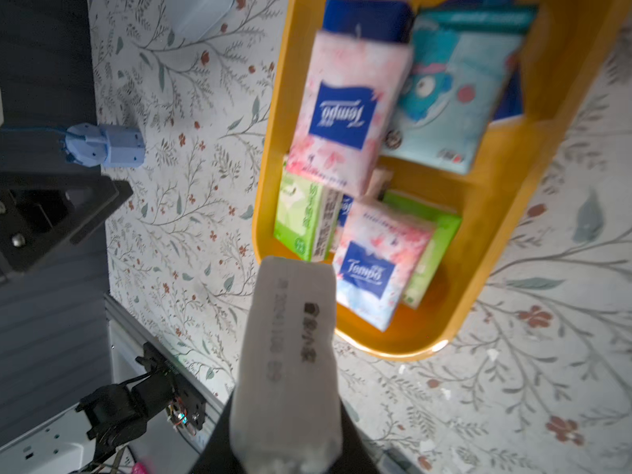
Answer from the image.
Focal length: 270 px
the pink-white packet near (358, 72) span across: 5.2 centimeters
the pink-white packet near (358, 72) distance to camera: 14.1 centimeters
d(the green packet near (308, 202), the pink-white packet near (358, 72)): 8.7 centimeters
